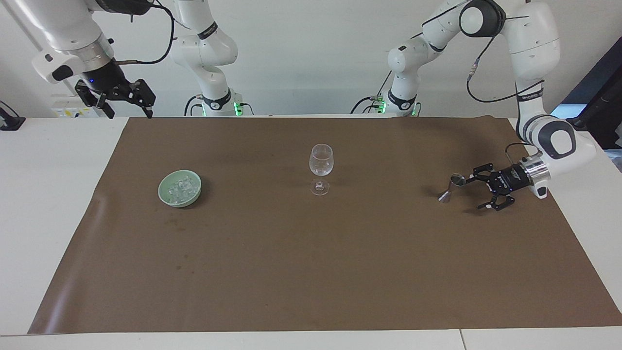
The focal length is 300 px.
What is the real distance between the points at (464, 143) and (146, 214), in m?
1.184
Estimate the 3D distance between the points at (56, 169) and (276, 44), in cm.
115.4
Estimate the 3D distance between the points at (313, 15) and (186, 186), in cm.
109.0
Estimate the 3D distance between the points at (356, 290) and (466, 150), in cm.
70.1
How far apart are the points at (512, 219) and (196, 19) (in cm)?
124.9
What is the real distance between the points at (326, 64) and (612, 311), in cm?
157.4
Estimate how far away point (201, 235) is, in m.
0.935
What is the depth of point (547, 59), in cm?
78.3
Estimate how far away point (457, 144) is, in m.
1.171
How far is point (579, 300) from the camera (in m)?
0.846
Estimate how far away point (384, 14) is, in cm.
152.7
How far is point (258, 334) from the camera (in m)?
0.775
